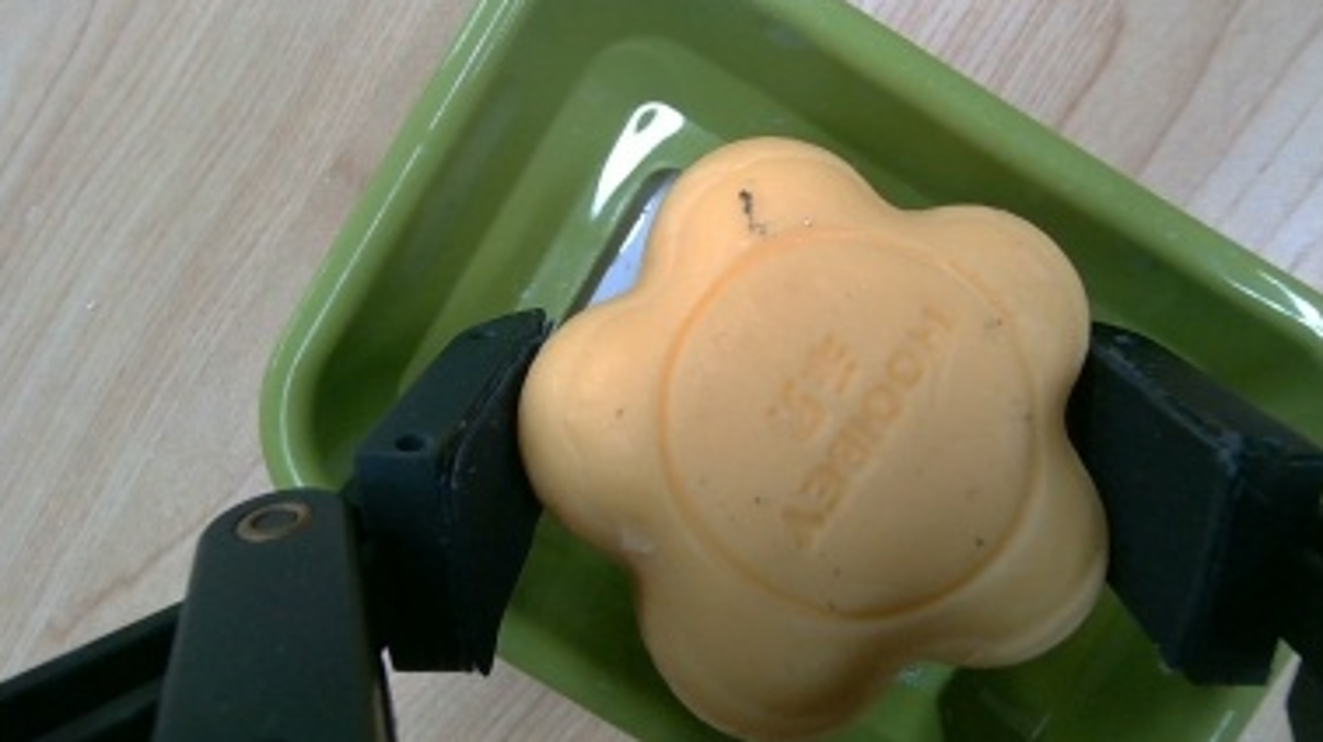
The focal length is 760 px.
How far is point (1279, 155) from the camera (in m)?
0.13
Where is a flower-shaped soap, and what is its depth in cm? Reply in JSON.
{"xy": [796, 439], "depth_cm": 6.7}
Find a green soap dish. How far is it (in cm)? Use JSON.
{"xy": [652, 47], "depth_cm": 10.7}
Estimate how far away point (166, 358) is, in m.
0.13
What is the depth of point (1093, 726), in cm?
10.4
